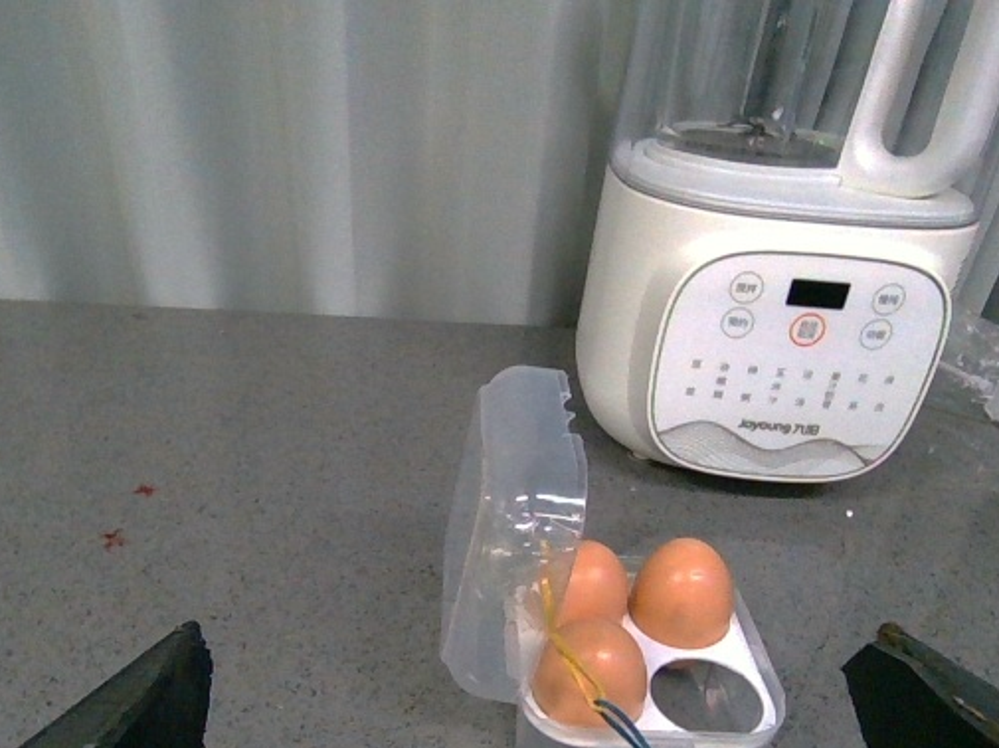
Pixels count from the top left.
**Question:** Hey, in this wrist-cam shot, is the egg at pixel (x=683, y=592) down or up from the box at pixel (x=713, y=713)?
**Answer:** up

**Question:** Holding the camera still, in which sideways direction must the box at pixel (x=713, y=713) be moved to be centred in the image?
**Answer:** left

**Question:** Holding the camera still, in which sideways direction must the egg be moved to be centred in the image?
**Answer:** left

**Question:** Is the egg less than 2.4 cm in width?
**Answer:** No

